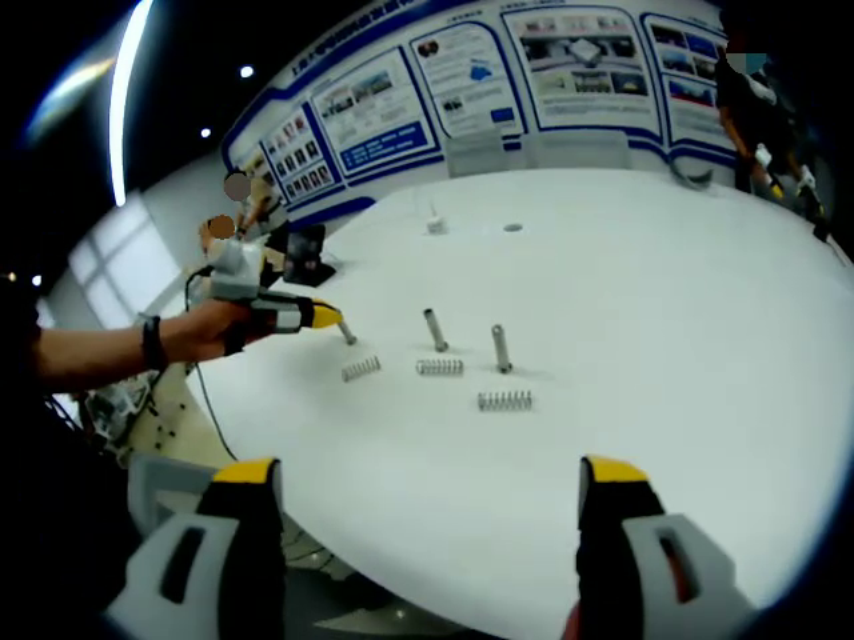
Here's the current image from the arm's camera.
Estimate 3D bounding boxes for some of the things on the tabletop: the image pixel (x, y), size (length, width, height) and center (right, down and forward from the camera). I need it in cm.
metal cylindrical rod: [505, 366]; [1.3, 0.8, 5.6]; [7.3, 3.2, 26.5] cm

